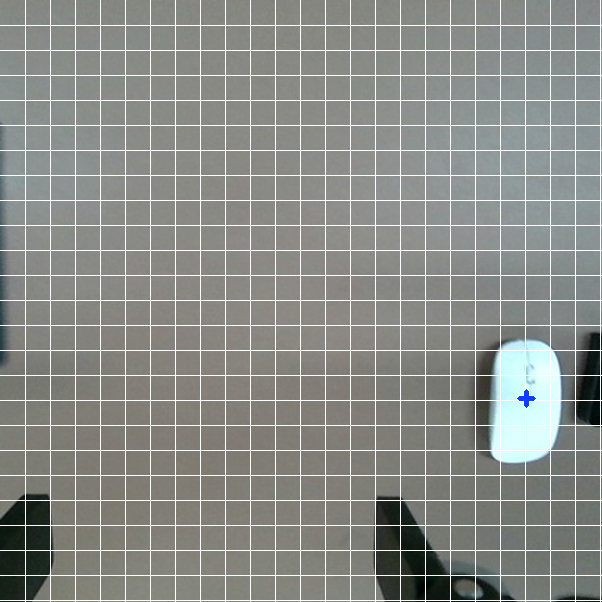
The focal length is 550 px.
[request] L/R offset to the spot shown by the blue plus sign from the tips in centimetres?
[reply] My estimate is 24.7 cm right.
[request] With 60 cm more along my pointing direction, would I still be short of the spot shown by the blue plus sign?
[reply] No
